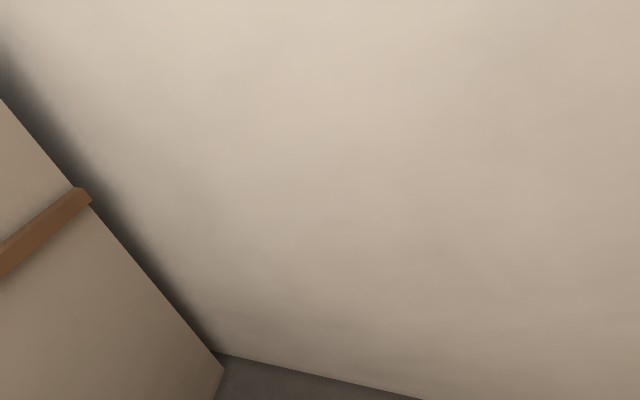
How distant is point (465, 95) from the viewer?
32.2 centimetres

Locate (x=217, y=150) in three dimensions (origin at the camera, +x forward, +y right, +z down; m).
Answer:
(0.456, -0.169, -0.081)

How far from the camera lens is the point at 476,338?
70.8cm

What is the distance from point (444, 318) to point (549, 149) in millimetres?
481

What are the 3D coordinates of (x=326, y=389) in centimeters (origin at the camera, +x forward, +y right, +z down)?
(118.4, 2.8, 80.9)

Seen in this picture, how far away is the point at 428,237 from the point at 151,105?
50.2 cm

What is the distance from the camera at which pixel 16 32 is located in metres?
0.384

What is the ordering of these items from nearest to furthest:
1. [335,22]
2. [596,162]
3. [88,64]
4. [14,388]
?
1. [335,22]
2. [596,162]
3. [88,64]
4. [14,388]

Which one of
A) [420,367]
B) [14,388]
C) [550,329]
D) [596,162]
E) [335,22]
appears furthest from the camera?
[420,367]

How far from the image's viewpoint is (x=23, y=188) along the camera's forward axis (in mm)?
432

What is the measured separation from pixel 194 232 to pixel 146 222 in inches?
4.78

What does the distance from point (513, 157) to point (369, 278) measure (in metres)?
0.375

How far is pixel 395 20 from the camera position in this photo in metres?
0.287

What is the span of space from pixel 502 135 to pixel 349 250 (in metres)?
0.333

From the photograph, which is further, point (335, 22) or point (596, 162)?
point (596, 162)

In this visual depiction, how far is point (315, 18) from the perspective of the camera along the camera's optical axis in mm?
300

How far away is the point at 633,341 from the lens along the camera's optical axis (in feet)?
1.905

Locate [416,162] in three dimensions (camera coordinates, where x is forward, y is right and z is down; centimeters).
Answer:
(39.6, 13.8, -5.4)

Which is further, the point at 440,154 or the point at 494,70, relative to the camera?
the point at 440,154

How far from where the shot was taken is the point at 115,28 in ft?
1.156

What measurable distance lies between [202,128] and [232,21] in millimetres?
168

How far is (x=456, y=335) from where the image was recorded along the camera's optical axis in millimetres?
719

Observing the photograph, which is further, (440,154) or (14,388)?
(14,388)
